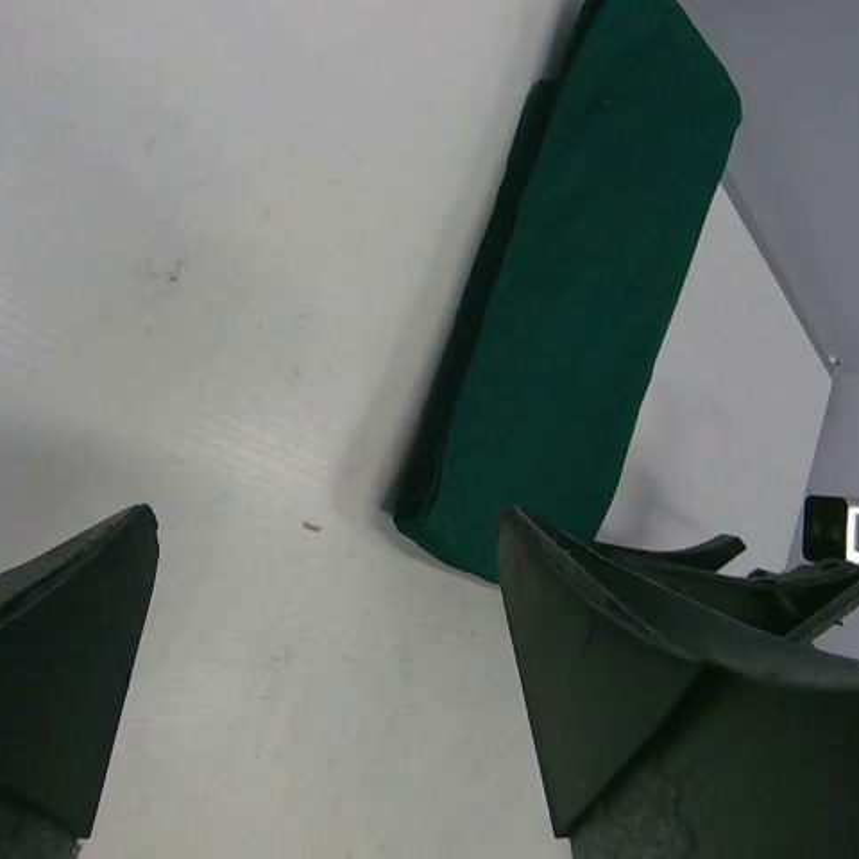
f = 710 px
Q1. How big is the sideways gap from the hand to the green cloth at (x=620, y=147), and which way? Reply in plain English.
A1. For the fingers to line up with the green cloth at (x=620, y=147), the hand should shift 144 millimetres right.

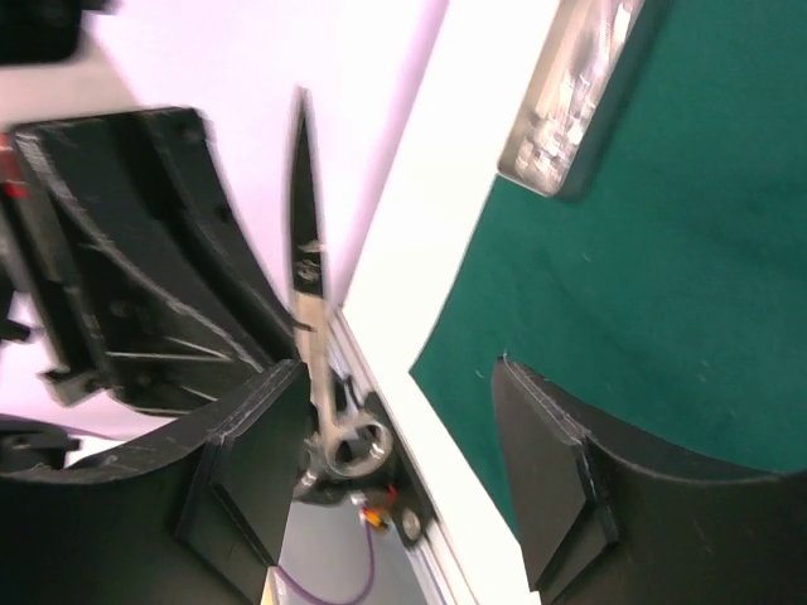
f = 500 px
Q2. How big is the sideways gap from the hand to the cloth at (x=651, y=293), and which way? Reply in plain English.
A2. For the fingers to line up with the cloth at (x=651, y=293), the hand should shift 171 millimetres right.

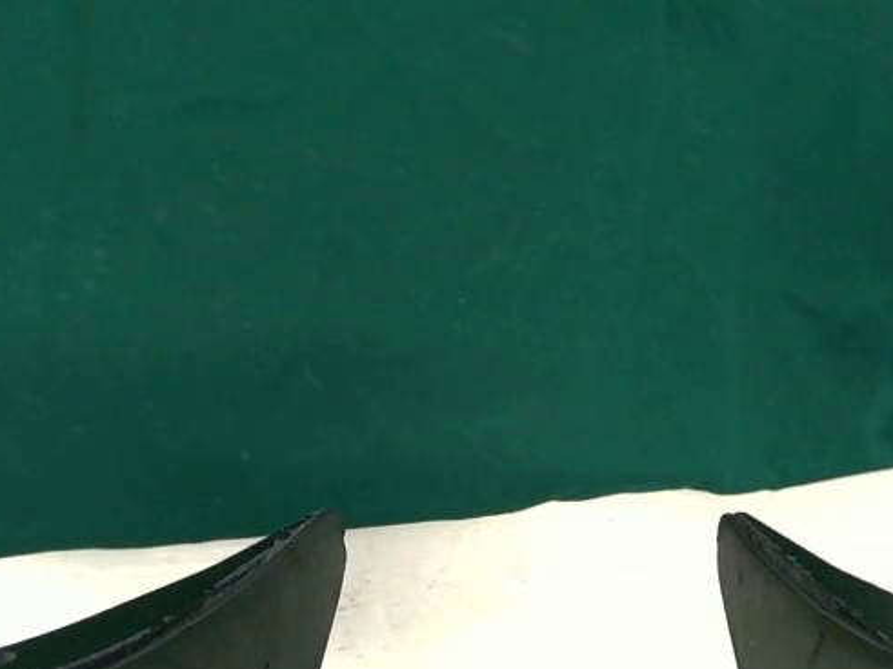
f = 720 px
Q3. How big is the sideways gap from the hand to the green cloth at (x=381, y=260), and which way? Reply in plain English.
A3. For the fingers to line up with the green cloth at (x=381, y=260), the hand should shift 66 millimetres left.

